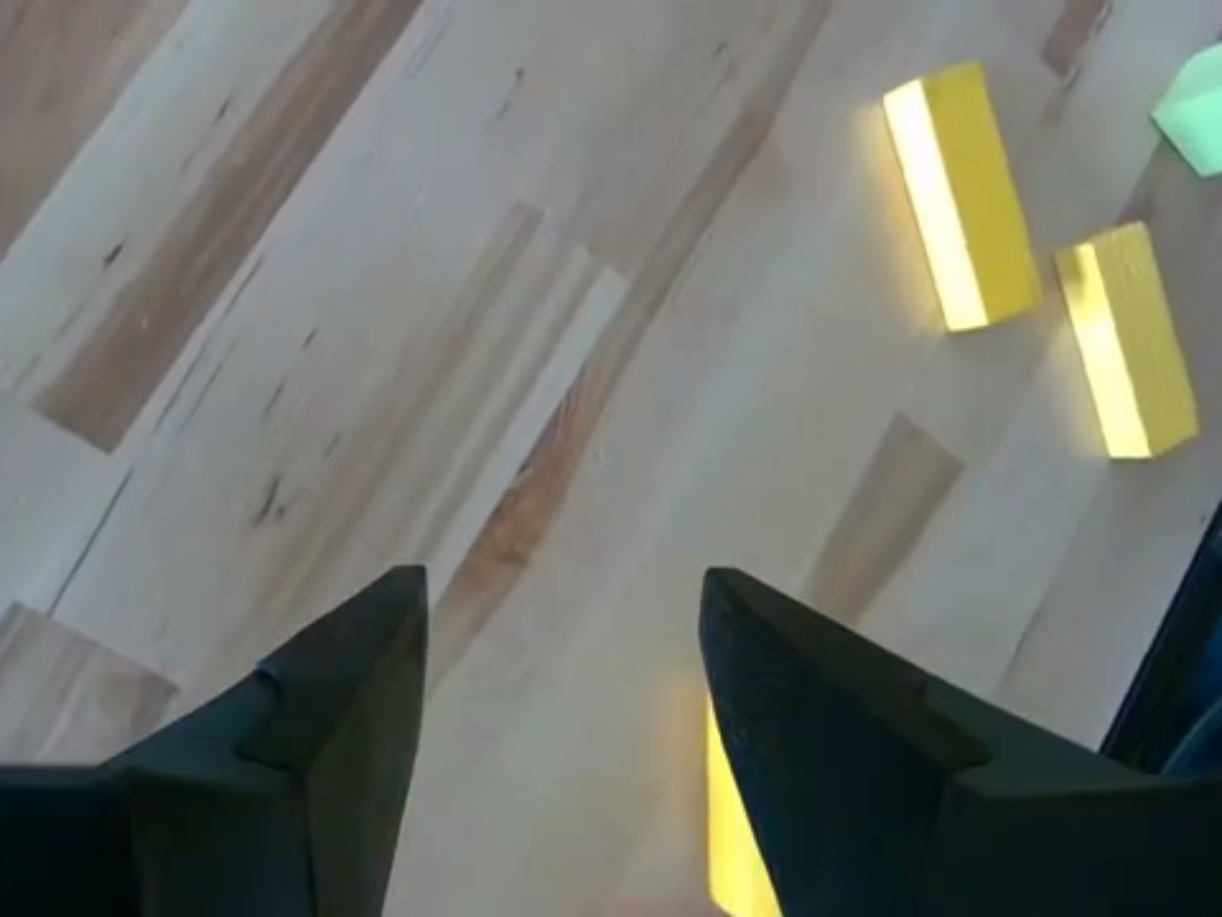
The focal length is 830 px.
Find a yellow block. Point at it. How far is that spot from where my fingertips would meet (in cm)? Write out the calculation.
Where the fingertips would meet: at (579, 610), depth: about 11.0 cm
Yellow block: at (940, 113), depth: about 24.1 cm
Forward = object depth - fingertip depth = 24.1 - 11.0 = 13.1 cm
Right of the fingertips: about 11.9 cm
Down from the fingertips: about -12.3 cm
Straight-line distance = sqrt(forward^2 + right^2 + down^2) = sqrt(13.1^2 + 11.9^2 + (-12.3)^2) = 21.6 cm
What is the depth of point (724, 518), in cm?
24.2
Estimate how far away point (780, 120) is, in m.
0.244
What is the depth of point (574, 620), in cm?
23.1
